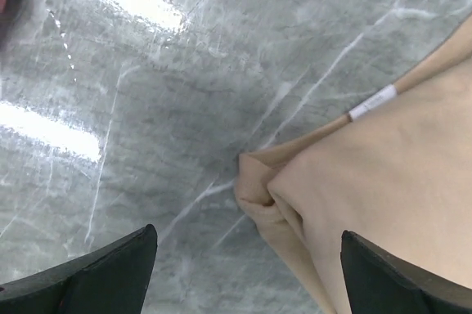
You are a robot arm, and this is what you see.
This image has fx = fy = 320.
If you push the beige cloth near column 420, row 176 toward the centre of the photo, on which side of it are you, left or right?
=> right
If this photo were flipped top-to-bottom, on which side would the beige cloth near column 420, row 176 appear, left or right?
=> right
